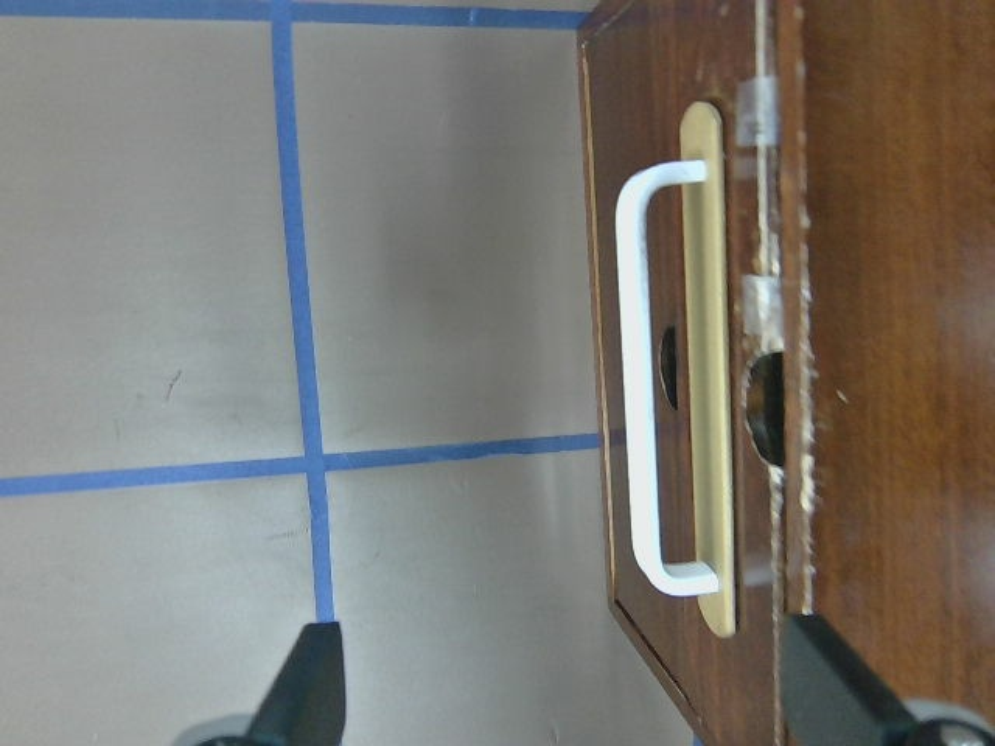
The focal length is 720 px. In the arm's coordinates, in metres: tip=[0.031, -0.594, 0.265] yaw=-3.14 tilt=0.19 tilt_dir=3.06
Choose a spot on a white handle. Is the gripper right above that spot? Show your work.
White handle: pixel (675, 578)
Where the gripper would land: (438, 418)
Error right in the picture ~ 0.076 m
Error up in the picture ~ -0.039 m
Picture right, in the arm's axes = (cos(yaw), sin(yaw)) = (cos(-3.14), sin(-3.14)) = (-1.000, -0.002)
Picture up, in the arm's axes = (-sin(yaw), cos(yaw)) = (0.002, -1.000)
Move = error right * picture right + error up * picture up = 0.076 * (-1.000, -0.002) + (-0.039) * (0.002, -1.000) = (-0.076, 0.039) m
Target = tip + move = (0.031, -0.594) + (-0.076, 0.039) = (-0.045, -0.555) m
Length of the move = sqrt((-0.076)**2 + 0.039**2) = 0.085 m
Lined up (within 0.02 m)? 0.085 >= 0.02, so no
